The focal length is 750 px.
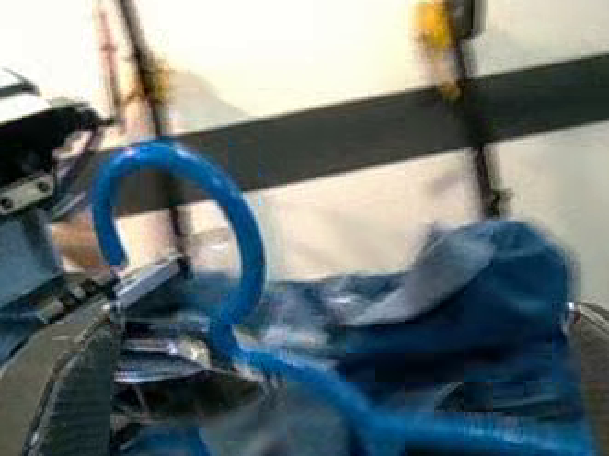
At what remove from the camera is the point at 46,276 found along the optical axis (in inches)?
10.70

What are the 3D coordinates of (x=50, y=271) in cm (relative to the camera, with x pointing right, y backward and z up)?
(-9.5, -27.4, -1.6)

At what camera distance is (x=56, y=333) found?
3.69 inches

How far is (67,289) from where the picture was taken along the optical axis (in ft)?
0.89

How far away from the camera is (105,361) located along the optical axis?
0.312 feet

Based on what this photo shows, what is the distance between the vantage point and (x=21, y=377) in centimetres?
8.4

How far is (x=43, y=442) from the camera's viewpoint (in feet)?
0.24

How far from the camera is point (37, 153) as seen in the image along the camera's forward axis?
10.11 inches

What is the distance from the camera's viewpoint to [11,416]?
0.08m

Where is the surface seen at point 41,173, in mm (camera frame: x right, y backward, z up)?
(-92, -257, 19)

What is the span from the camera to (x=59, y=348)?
0.291 feet
